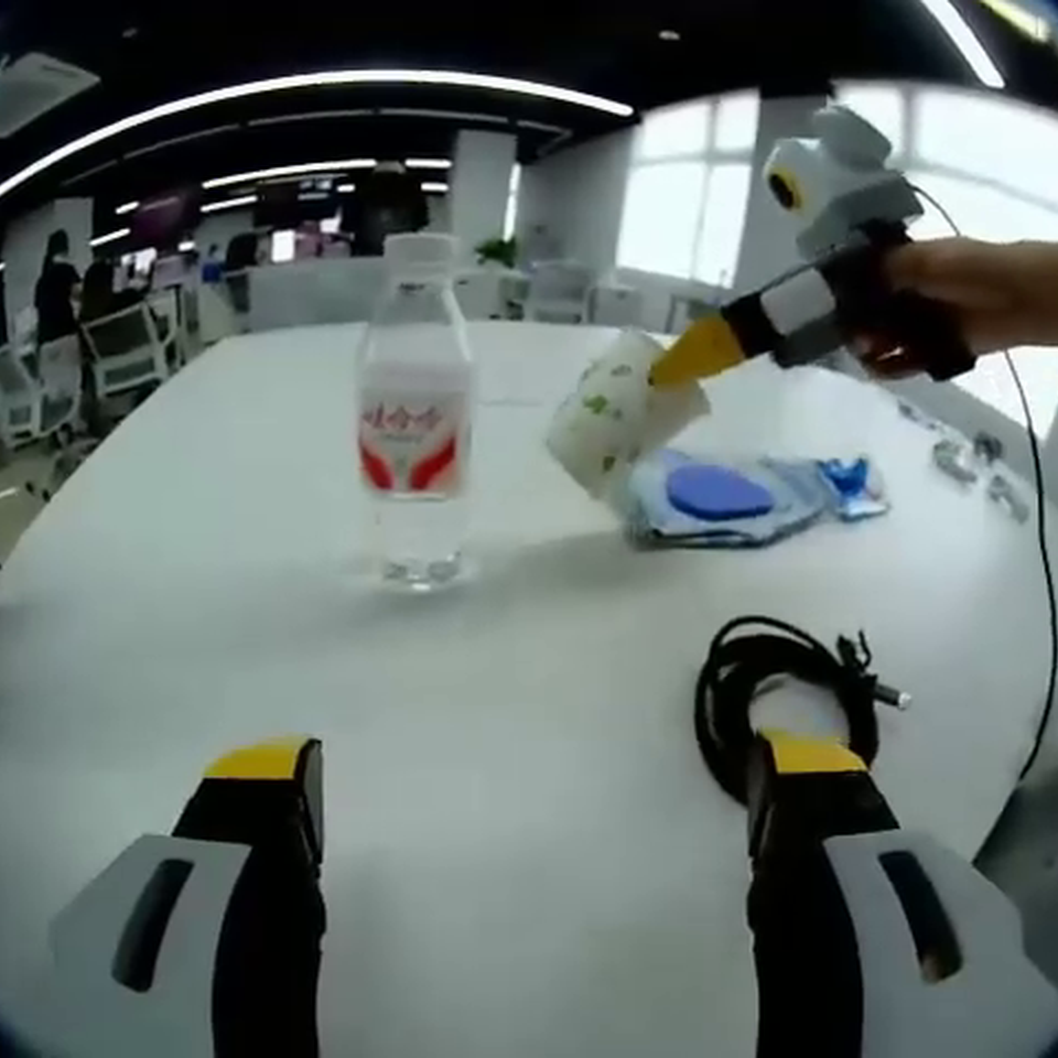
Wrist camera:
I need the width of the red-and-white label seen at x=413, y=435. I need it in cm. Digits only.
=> 4.8
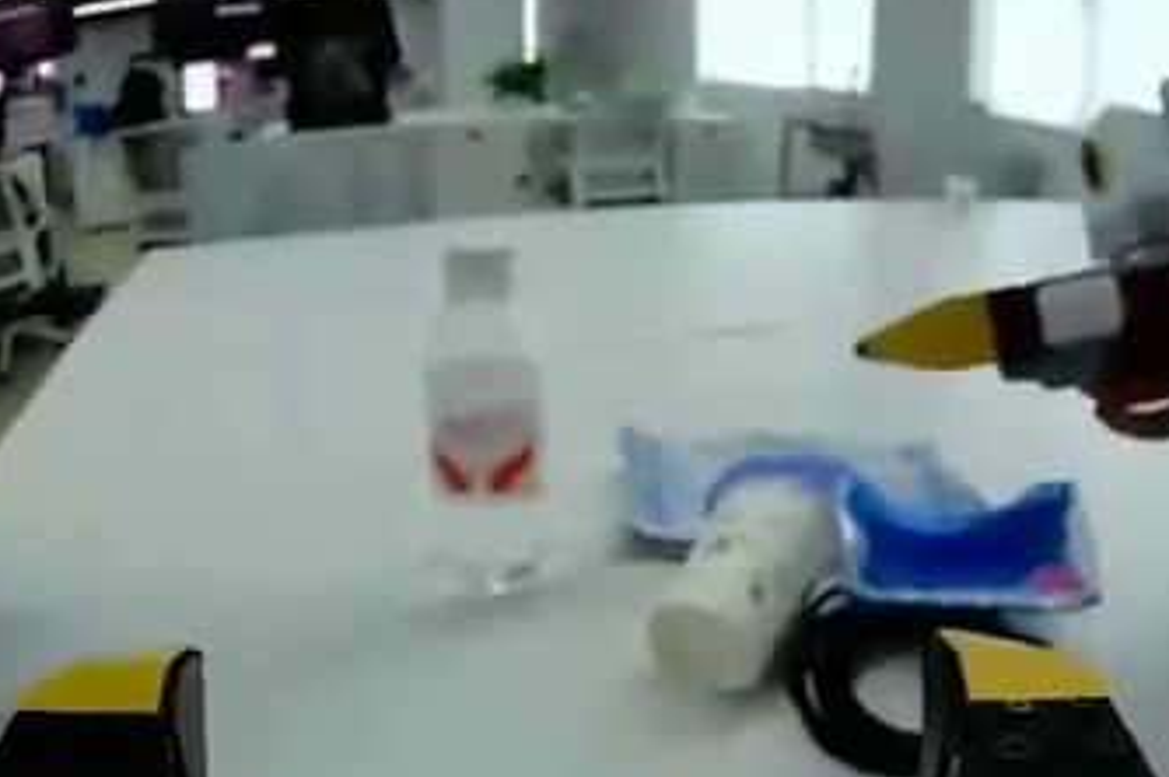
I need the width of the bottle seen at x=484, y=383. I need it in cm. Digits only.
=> 5.0
